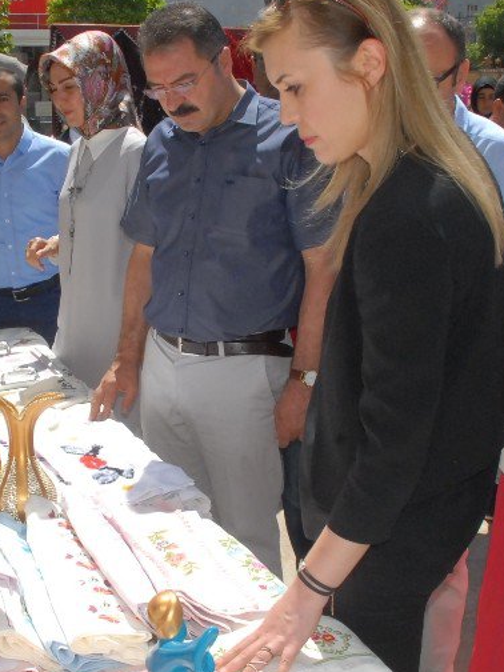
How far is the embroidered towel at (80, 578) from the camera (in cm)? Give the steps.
Opposite edges: (27, 510), (143, 664)
True span ~ 31.6 cm
Span in the image = sqrt((143 - 27)**2 + (664 - 510)**2) = 193 px
Focal length ~ 880 px
Depth = focal length * true span / span in the image = 880 * 31.6 / 193 = 144.1 cm
